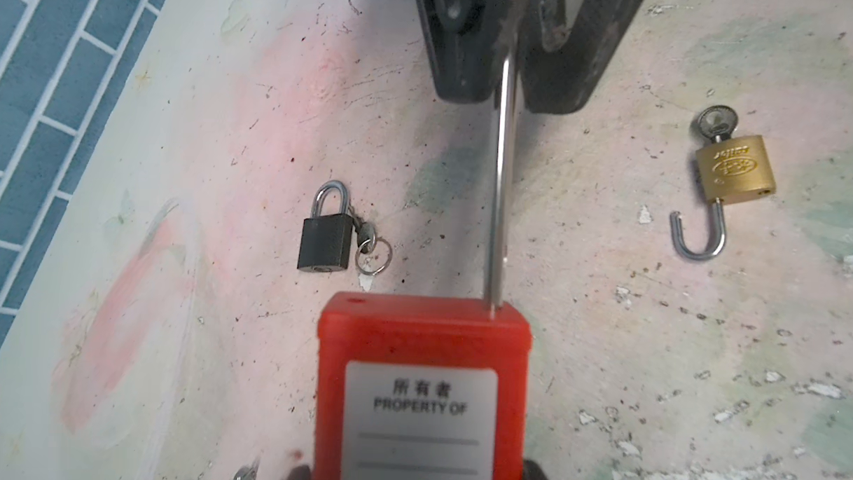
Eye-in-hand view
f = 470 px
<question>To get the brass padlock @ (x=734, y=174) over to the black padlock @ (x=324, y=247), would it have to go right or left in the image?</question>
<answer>left</answer>
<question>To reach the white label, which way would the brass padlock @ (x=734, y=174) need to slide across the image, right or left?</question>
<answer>left</answer>
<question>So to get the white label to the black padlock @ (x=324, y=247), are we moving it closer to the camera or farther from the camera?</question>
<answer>farther</answer>
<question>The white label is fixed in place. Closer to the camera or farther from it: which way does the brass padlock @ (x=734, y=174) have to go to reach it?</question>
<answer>closer</answer>
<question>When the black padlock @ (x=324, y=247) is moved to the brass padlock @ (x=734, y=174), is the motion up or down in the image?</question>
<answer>up</answer>
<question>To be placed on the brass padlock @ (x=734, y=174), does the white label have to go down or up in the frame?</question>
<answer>up</answer>
